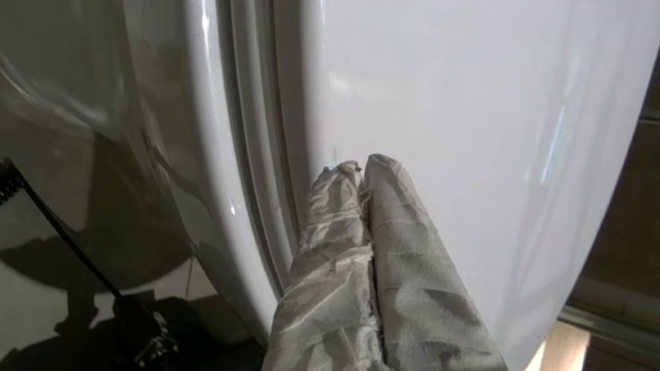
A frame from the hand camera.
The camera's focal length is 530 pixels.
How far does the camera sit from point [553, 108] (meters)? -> 0.279 meters.
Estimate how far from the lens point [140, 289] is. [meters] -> 0.640 meters.
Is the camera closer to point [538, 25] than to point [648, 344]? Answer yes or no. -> Yes.
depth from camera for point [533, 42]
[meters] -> 0.248 meters.
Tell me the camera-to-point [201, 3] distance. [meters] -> 0.168 meters.
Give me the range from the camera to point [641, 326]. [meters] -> 1.181 meters.
